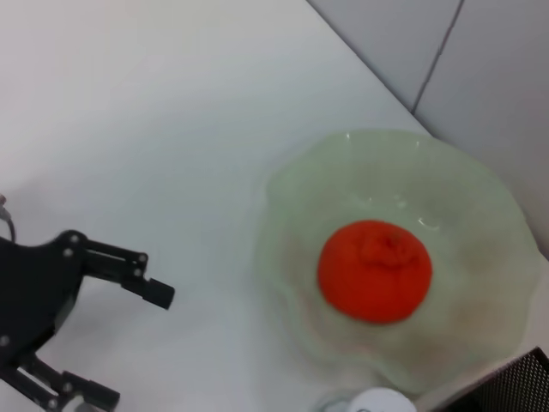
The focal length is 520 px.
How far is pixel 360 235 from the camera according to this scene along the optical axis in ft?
1.30

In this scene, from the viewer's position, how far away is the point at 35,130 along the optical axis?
19.61 inches

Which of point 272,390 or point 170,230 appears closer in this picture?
point 272,390

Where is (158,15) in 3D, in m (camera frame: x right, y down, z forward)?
(-0.140, -0.220, 0.600)

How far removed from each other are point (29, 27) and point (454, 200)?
480mm

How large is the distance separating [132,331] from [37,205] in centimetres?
14.7

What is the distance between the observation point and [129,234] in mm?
447

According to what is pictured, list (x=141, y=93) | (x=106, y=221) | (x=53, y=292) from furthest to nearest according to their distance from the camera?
(x=141, y=93) → (x=106, y=221) → (x=53, y=292)

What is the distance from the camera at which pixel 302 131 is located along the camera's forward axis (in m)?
0.52

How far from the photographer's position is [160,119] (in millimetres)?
518

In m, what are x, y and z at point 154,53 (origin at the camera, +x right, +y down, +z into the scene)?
(-0.136, -0.167, 0.567)

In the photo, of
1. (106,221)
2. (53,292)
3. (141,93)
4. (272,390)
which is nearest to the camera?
(53,292)

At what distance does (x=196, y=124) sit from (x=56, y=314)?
0.909 feet

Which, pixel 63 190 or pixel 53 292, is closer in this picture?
pixel 53 292

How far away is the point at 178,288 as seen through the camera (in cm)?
42.5

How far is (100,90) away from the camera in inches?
20.95

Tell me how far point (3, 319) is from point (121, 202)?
0.20 meters

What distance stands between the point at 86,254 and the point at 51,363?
0.410 feet

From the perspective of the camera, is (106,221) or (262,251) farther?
(106,221)

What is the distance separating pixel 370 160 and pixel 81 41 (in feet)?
1.12

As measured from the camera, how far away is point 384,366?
35.4cm

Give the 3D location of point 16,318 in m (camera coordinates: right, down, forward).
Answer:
(-0.139, 0.059, 0.277)

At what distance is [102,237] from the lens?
0.44 meters
